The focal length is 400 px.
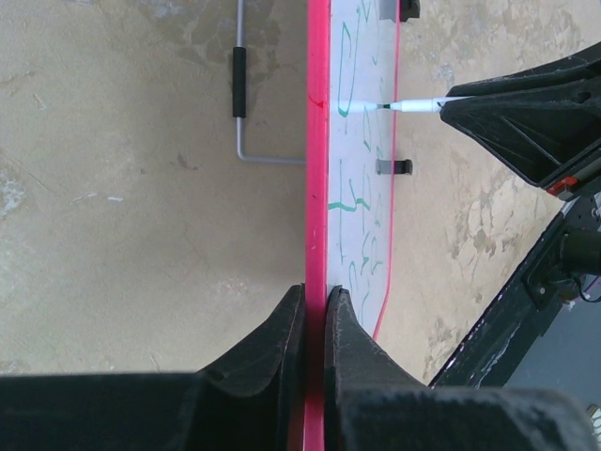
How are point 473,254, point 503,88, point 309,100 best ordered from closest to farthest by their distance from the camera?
point 309,100 → point 503,88 → point 473,254

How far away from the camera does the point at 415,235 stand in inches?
17.03

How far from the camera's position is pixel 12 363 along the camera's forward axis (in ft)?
0.914

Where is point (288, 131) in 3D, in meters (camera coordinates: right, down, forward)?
(-0.009, -0.081, 0.350)

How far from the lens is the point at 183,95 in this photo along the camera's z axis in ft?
1.011

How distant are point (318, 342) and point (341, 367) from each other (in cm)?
4.5

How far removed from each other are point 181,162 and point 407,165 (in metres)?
0.210

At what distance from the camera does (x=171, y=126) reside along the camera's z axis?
307 millimetres

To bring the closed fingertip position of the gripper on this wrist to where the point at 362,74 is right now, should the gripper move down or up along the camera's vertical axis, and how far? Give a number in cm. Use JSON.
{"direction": "up", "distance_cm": 9.7}

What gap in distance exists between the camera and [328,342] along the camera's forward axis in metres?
0.095

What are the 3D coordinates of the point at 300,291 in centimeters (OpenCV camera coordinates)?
(0.0, 2.2, 13.5)

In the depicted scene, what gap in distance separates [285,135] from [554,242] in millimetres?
444

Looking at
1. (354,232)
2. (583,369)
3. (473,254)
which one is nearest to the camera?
(354,232)

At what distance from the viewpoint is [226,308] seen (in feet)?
1.119

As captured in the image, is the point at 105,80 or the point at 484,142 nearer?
the point at 484,142

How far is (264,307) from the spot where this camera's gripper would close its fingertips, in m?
0.217

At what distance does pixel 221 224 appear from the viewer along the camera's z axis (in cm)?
33.2

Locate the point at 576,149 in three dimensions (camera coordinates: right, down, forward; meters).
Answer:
(0.164, -0.045, 0.225)

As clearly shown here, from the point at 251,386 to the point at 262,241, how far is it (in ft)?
0.936

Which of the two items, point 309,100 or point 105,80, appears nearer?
point 309,100

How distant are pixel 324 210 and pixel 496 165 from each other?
1.451 ft

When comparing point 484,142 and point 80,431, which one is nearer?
point 80,431

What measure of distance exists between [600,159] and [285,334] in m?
0.220

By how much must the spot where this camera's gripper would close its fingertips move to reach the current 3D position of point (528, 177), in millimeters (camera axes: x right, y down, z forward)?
(141, -57, 100)

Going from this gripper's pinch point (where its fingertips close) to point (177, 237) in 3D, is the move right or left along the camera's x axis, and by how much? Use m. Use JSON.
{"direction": "left", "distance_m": 0.100}

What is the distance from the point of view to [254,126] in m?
0.336

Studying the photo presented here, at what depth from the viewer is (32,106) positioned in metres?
0.269
